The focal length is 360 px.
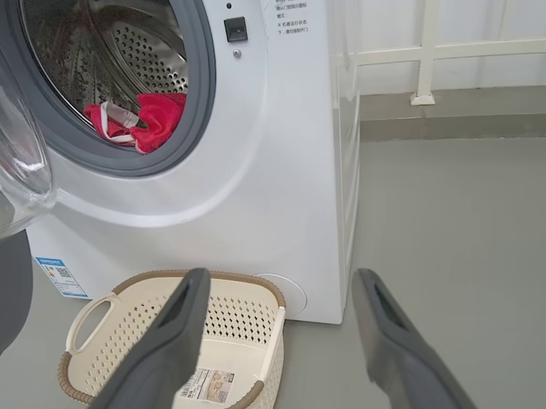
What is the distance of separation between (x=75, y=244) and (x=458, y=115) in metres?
1.13

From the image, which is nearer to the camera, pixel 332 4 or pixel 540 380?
pixel 332 4

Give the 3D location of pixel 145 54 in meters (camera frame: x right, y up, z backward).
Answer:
(-0.265, 0.309, -0.781)

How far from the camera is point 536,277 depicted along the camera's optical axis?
65.8cm

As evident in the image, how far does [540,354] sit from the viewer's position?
52.8 cm

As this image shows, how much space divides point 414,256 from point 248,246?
0.40 meters

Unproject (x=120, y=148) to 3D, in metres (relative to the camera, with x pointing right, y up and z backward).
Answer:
(-0.246, 0.089, -0.591)

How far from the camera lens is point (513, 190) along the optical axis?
2.968 ft

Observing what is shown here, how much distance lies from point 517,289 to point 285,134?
0.54 metres

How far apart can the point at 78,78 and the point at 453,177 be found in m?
0.91

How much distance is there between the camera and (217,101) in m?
0.45

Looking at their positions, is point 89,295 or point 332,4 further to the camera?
point 89,295

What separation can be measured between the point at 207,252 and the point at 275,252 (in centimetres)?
11.4

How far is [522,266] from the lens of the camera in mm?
685

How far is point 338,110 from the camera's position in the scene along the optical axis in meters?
0.44

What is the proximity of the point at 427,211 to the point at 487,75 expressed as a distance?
0.74 metres

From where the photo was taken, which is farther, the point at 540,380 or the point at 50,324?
the point at 50,324

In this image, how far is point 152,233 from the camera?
58.0 centimetres

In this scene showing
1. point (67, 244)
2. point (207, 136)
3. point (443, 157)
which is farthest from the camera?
point (443, 157)

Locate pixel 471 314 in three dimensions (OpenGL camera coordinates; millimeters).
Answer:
(347, -192, -611)

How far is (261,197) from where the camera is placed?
0.49 m

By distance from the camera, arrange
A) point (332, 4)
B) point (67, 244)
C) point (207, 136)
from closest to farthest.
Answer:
point (332, 4) < point (207, 136) < point (67, 244)

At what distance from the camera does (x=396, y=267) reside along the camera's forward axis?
73.6 centimetres
